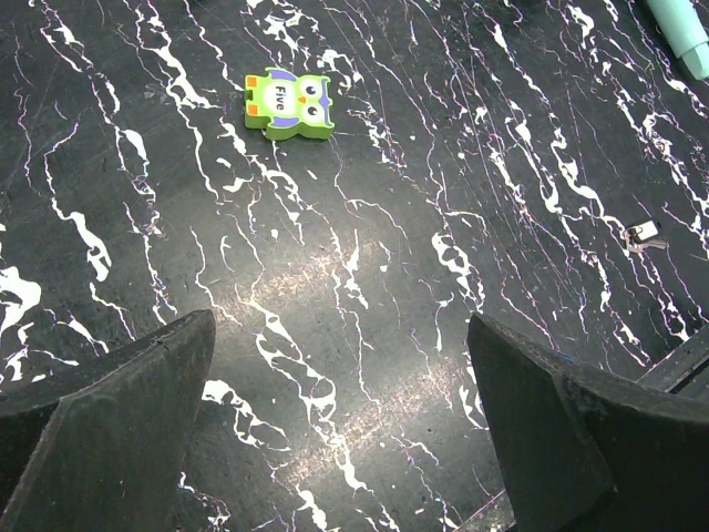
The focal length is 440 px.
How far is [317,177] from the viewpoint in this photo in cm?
35.4

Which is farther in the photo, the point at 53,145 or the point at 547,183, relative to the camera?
the point at 547,183

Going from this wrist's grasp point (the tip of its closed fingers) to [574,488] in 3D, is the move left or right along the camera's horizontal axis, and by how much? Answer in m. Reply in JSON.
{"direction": "right", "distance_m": 0.045}

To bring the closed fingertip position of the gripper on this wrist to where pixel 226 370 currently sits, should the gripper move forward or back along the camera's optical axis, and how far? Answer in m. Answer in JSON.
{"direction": "forward", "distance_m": 0.151}

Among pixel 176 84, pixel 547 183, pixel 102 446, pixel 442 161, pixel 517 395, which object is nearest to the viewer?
pixel 102 446

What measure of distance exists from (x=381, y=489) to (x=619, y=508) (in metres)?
0.27

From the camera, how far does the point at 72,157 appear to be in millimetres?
307

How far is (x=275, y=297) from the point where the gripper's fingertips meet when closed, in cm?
18.0

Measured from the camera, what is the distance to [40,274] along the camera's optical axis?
284 millimetres

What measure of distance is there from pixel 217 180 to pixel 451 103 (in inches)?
9.08

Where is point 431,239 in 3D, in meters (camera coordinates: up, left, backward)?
(0.025, -0.072, -0.368)

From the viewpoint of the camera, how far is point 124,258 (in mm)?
300

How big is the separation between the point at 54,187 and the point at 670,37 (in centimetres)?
66.1

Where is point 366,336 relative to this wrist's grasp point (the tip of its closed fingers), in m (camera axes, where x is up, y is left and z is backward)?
(-0.033, -0.017, -0.184)

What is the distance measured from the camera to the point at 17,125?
0.30 m

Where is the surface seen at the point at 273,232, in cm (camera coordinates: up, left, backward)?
(2.9, 5.6, -33.3)

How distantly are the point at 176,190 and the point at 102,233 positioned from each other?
59mm

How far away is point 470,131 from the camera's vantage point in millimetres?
407

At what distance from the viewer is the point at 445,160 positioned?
392 millimetres

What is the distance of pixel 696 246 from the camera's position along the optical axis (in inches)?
17.80

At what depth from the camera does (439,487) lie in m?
0.32

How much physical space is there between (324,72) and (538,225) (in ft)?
0.79

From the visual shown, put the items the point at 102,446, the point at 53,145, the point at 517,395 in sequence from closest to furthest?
the point at 102,446, the point at 517,395, the point at 53,145

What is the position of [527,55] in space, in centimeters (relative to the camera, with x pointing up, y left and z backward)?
(22.5, -19.1, -45.2)

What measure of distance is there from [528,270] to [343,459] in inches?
8.94

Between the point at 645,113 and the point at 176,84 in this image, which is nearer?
the point at 176,84

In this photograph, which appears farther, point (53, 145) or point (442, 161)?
point (442, 161)
